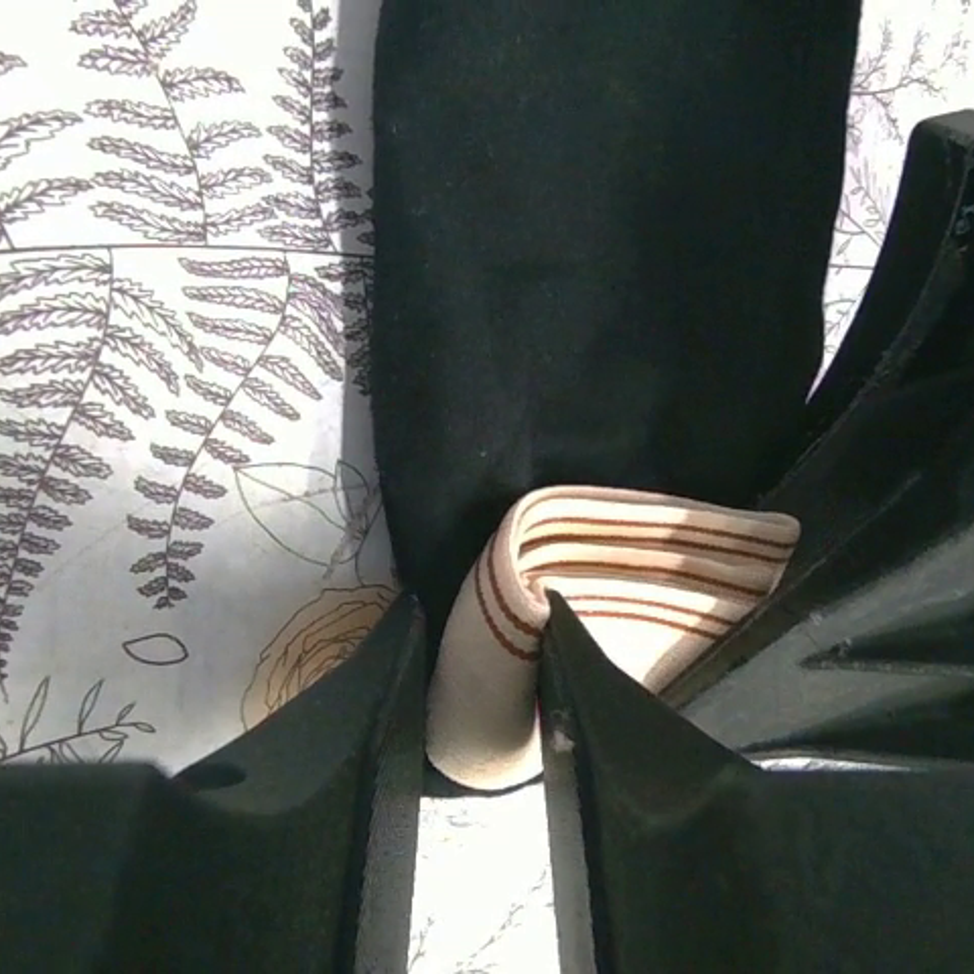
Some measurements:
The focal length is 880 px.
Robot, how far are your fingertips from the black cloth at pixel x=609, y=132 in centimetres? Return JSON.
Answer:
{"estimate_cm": 8}
